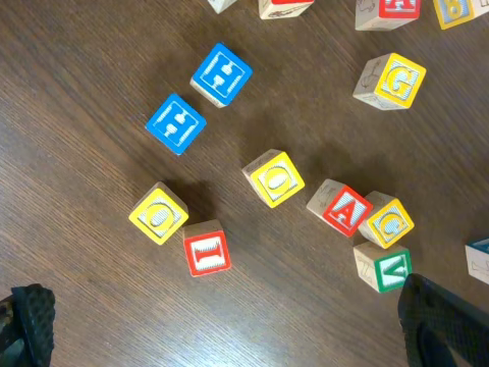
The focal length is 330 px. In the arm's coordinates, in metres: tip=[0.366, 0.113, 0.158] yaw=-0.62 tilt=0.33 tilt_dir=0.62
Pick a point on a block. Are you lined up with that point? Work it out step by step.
Block: pixel (160, 212)
Going straight down, the gripper lands at: (190, 196)
Offset right in the image ≈ -0.022 m
Offset up in the image ≈ -0.006 m
Image right, in the arm's axes = (cos(yaw), sin(yaw)) = (cos(-0.62), sin(-0.62)) = (0.814, -0.581)
Image up, in the arm's axes = (-sin(yaw), cos(yaw)) = (0.581, 0.814)
Move = offset right * image right + offset up * image up = -0.022 * (0.814, -0.581) + (-0.006) * (0.581, 0.814) = (-0.021, 0.008) m
Goal = tip + move = (0.366, 0.113) + (-0.021, 0.008) = (0.345, 0.121) m
Length of the move = sqrt((-0.021)^2 + 0.008^2) = 0.022 m
Lined up (within 0.02 m)? 0.022 >= 0.02, so no
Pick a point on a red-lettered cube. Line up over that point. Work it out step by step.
Red-lettered cube: pixel (206, 244)
Going straight down, the gripper lands at: (190, 196)
Offset right in the image ≈ 0.010 m
Offset up in the image ≈ -0.029 m
Image right, in the arm's axes = (cos(yaw), sin(yaw)) = (cos(-0.62), sin(-0.62)) = (0.814, -0.581)
Image up, in the arm's axes = (-sin(yaw), cos(yaw)) = (0.581, 0.814)
Move = offset right * image right + offset up * image up = 0.010 * (0.814, -0.581) + (-0.029) * (0.581, 0.814) = (-0.009, -0.029) m
Goal = tip + move = (0.366, 0.113) + (-0.009, -0.029) = (0.357, 0.084) m
Length of the move = sqrt((-0.009)^2 + (-0.029)^2) = 0.030 m
Already lined up (within 0.02 m)? 0.030 >= 0.02, so no
